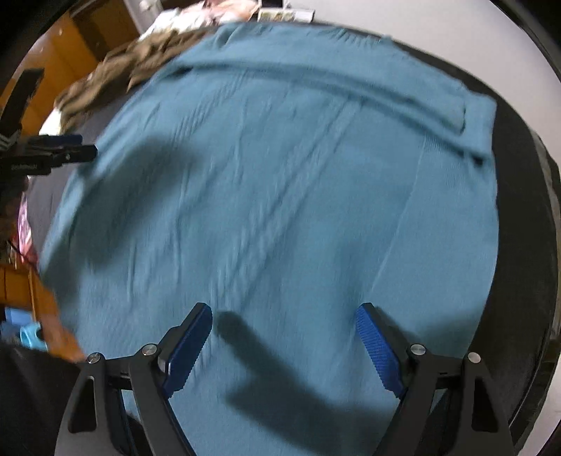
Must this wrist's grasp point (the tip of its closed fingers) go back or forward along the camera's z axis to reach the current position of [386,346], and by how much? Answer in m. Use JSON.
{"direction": "back", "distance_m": 0.056}

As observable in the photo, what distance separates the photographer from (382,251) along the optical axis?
4.85 inches

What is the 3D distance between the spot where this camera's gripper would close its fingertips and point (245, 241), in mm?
46

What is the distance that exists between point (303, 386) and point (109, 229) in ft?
0.65

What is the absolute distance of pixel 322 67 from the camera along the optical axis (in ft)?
0.57

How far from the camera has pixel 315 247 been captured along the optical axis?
0.13 m

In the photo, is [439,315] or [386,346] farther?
[439,315]

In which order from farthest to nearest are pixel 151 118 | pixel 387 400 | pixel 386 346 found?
pixel 151 118, pixel 387 400, pixel 386 346

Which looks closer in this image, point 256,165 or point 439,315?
point 439,315

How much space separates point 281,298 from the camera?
0.387 feet

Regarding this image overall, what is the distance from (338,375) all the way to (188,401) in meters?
0.10

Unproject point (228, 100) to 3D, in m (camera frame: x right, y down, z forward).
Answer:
(-0.054, -0.143, 0.170)

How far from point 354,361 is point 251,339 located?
0.201ft

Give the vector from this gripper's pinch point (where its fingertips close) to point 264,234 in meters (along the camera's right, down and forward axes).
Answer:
(-0.013, -0.043, 0.001)

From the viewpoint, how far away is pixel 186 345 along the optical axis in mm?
76

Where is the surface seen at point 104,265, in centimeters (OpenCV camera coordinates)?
(-15.4, 1.7, 13.6)

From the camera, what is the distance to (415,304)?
111mm

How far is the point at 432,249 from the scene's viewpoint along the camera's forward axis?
0.388 ft

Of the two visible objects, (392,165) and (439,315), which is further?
(392,165)

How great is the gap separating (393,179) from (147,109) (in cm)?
28.5

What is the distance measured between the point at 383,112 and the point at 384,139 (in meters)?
0.04

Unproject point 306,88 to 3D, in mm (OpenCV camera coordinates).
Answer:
(23, -153, 168)

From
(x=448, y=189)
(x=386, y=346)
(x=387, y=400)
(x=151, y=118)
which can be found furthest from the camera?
(x=151, y=118)

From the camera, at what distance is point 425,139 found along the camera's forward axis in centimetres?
14.3

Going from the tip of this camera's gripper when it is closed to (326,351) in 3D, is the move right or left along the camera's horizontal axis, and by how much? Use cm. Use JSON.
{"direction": "right", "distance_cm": 2.4}

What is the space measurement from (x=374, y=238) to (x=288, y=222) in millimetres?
55

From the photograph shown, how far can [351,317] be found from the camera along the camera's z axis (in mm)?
115
